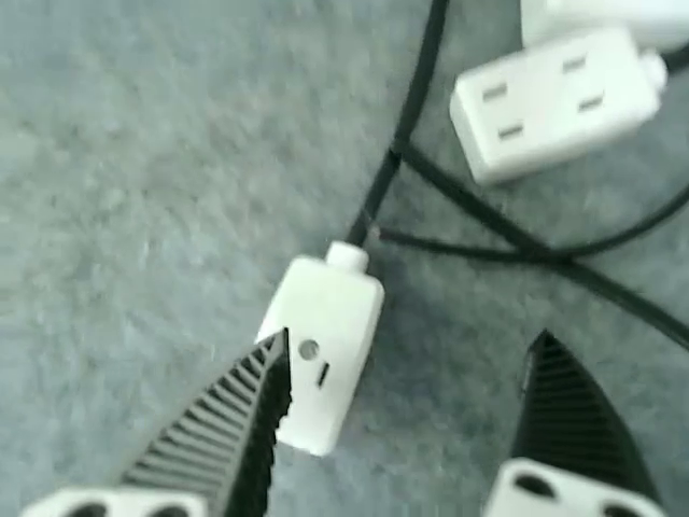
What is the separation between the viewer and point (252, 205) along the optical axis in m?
0.16

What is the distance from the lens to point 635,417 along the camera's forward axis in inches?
5.47

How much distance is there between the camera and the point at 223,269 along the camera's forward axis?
0.15m

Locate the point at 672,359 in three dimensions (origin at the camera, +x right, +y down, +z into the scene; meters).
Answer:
(0.095, 0.029, 0.140)

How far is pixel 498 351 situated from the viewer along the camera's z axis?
14.4 centimetres

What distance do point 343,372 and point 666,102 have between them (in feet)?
0.41

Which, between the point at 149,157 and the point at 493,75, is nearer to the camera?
the point at 493,75

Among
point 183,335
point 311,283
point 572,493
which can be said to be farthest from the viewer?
point 183,335

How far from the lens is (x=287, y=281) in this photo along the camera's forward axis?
0.442 feet

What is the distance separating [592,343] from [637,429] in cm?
2.7

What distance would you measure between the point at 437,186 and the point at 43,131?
135 mm

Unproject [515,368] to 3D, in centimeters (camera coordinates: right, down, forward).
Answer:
(5.1, 3.2, 14.4)

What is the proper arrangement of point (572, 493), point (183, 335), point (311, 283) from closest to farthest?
1. point (572, 493)
2. point (311, 283)
3. point (183, 335)

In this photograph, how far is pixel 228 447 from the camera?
8.4 centimetres

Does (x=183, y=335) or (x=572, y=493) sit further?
(x=183, y=335)

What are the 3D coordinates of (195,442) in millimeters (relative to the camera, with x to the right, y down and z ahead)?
(-26, 32, 85)

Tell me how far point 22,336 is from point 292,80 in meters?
0.12

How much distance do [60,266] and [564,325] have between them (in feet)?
0.52

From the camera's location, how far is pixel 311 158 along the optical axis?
157 millimetres

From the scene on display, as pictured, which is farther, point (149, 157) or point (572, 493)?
point (149, 157)

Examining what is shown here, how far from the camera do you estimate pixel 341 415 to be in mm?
126

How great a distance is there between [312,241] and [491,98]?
6.6 centimetres

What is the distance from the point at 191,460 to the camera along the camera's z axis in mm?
81
